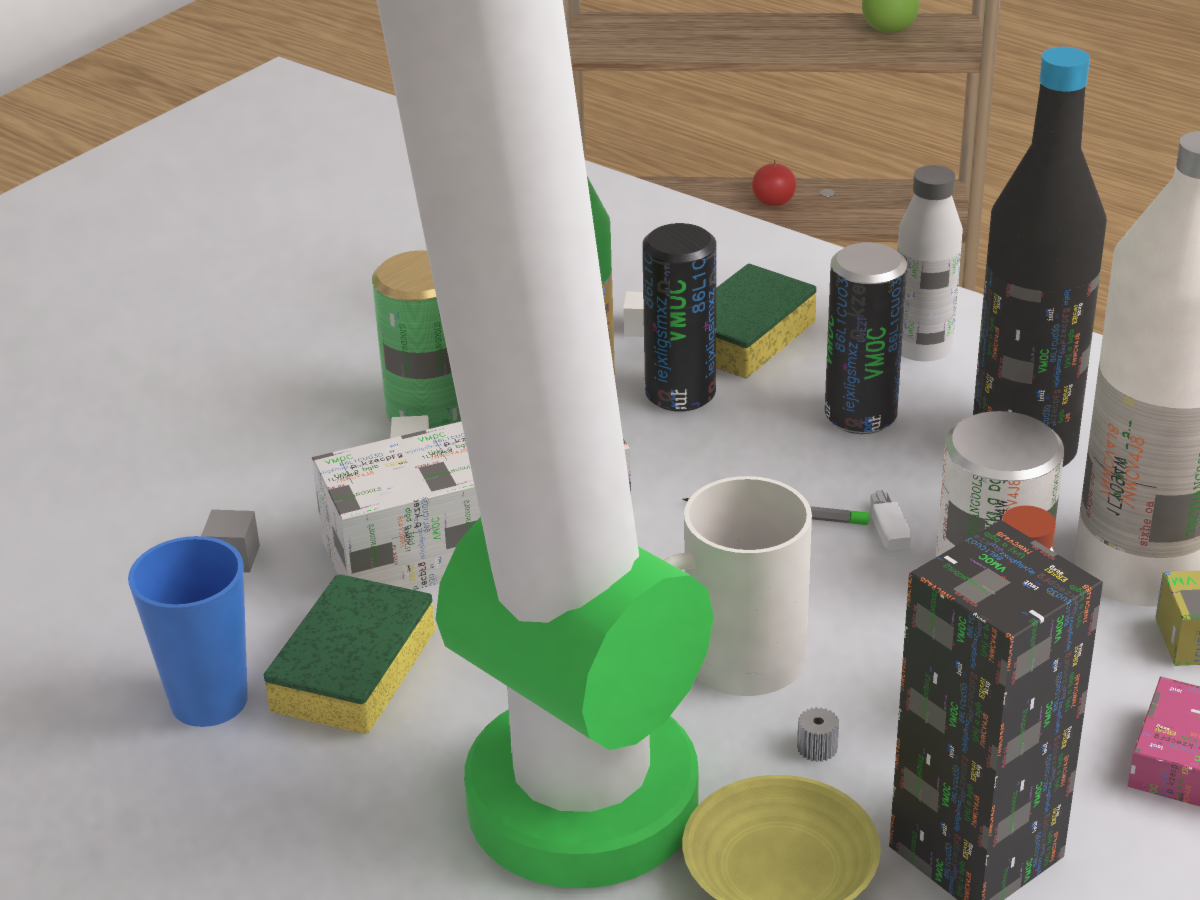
What's the distance to the sponge located at (759, 317) from the camera position, in m? 1.60 meters.
Estimate depth: the spot at pixel (908, 797). Report lengths in m. 1.16 meters.
Is it more than 0.55 meters from the camera to the gear located at (818, 734)? Yes.
How far is it from the sponge located at (759, 317) over to the spot at pixel (940, 219), in m? 0.16 meters.
